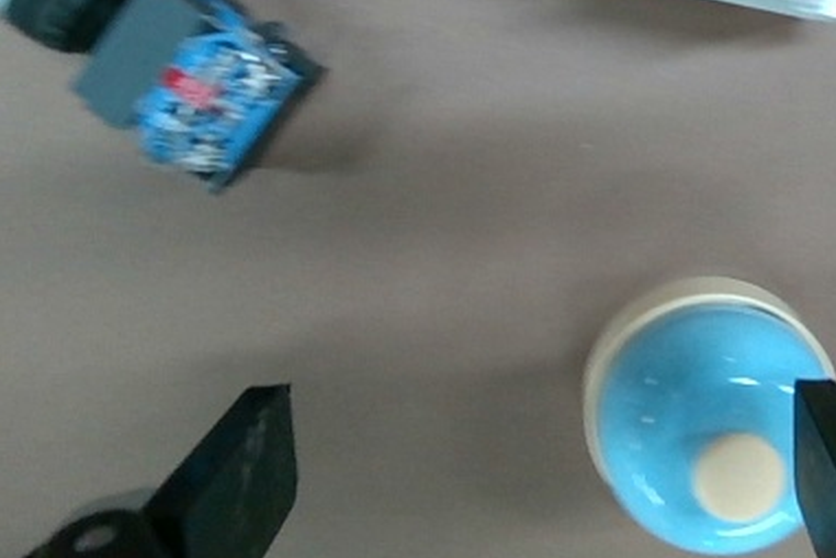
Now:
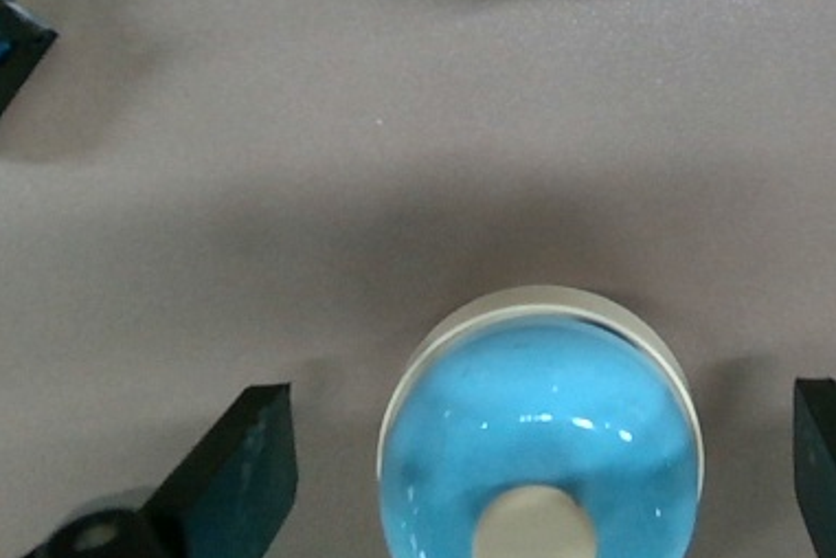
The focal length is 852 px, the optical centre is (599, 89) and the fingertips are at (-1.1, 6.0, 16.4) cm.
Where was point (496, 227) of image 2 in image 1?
[676, 228]
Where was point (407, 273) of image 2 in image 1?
[601, 260]
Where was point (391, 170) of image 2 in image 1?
[594, 183]
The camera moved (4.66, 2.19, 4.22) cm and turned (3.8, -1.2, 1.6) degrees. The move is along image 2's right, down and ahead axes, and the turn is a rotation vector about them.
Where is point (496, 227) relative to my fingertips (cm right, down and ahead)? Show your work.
In image 1: (676, 228)
Lens distortion: small
With the camera's turn undone = (676, 228) rotated by (-3.8, 1.2, -1.6) degrees = (700, 285)
Disparity in x = 700 − 496 = 204 px
Pixels from centre = 700 − 599 = 101 px
Depth = (focal length × move right − pixels from centre × move ahead) ÷ disparity = (852 × 4.66 − 101 × 4.22) ÷ 204 = (3970.32 − 426.22) ÷ 204 = 3544.1 ÷ 204 = 17.4 cm
Right of the camera = (x − centre x) × depth ÷ focal length = (496 − 599) × 17.4 ÷ 852 = -2.1 cm
Down from the camera = (y − centre y) × depth ÷ focal length = (227 − 89) × 17.4 ÷ 852 = 2.8 cm
From the fingertips = (right, down, depth) − fingertips = (-2.1, 2.8, 17.4) − (-1.1, 6.0, 16.4) = (-1.0, -3.2, 1.0) cm
Between the fingers? no
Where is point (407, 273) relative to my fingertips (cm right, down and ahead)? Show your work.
In image 1: (601, 260)
Lens distortion: small
With the camera's turn undone = (601, 260) rotated by (-3.8, 1.2, -1.6) degrees = (625, 319)
Disparity in x = 625 − 407 = 218 px
Pixels from centre = 625 − 599 = 26 px
Depth = (focal length × move right − pixels from centre × move ahead) ÷ disparity = (852 × 4.66 − 26 × 4.22) ÷ 218 = (3970.32 − 109.72) ÷ 218 = 3860.6 ÷ 218 = 17.7 cm
Right of the camera = (x − centre x) × depth ÷ focal length = (407 − 599) × 17.7 ÷ 852 = -4.0 cm
Down from the camera = (y − centre y) × depth ÷ focal length = (273 − 89) × 17.7 ÷ 852 = 3.8 cm
From the fingertips = (right, down, depth) − fingertips = (-4.0, 3.8, 17.7) − (-1.1, 6.0, 16.4) = (-2.9, -2.2, 1.3) cm
Between the fingers? no
